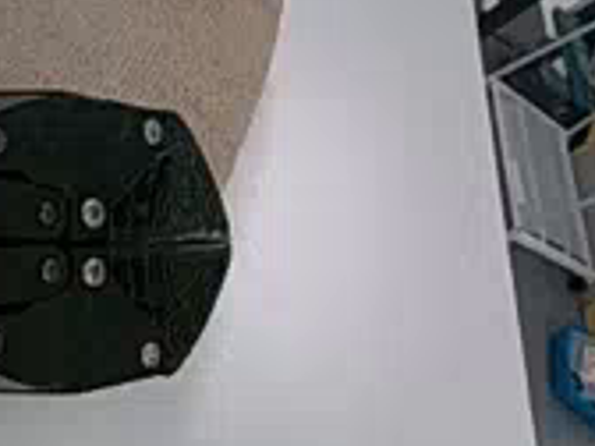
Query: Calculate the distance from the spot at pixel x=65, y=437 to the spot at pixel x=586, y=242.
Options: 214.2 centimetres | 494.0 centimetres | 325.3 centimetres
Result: 214.2 centimetres
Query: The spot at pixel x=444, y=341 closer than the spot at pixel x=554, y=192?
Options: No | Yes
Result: Yes
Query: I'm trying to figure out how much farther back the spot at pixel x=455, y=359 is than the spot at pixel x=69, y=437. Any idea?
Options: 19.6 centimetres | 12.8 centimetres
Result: 12.8 centimetres
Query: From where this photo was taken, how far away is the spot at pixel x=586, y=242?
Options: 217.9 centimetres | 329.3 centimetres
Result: 217.9 centimetres
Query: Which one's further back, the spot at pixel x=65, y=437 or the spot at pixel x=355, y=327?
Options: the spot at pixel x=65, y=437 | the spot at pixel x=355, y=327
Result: the spot at pixel x=355, y=327
